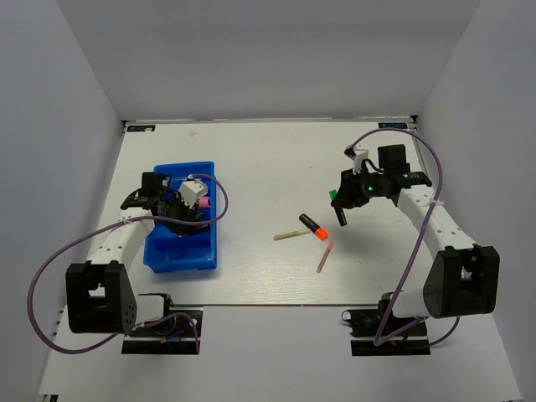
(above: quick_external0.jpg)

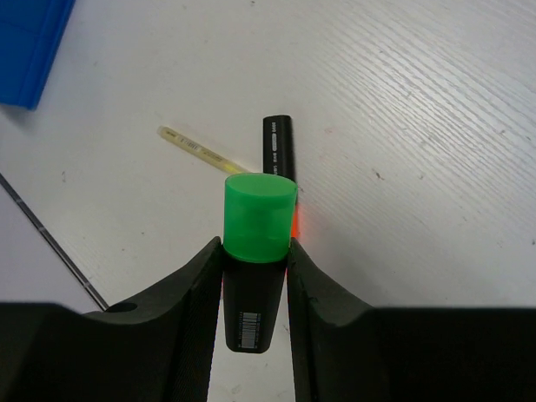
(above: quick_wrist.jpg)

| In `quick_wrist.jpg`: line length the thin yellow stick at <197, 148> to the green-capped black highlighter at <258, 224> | 20.5 centimetres |
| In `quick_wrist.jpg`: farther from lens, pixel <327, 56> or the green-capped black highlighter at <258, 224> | pixel <327, 56> |
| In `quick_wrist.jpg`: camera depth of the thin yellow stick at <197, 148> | 31.0 centimetres |
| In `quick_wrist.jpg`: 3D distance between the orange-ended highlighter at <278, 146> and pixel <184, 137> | 9.8 centimetres |
